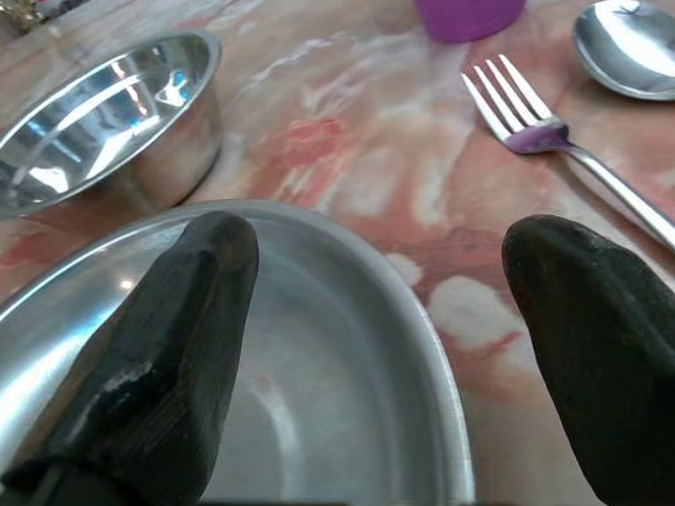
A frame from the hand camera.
> Less than 0.5 meters from the camera: is that where point (283, 18) is? True or false?
True
> distance from camera to point (456, 335)? Reply in plain English.
Approximately 0.137 meters.
> For point (431, 7) and point (551, 233), which is farther from the camera? Reply in plain English.
The more distant is point (431, 7).
> Distance from camera to point (325, 272): does it exceed 0.38 meters? True or false?
False
> Camera distance of point (548, 62)? Reply in plain English.
I'd say 0.205 meters.
